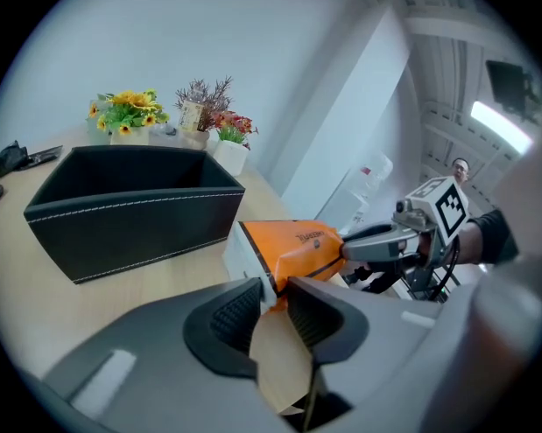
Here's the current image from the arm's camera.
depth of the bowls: No bowls in this image.
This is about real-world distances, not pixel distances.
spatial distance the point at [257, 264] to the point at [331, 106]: 93.8 centimetres.
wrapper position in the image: [296, 244]
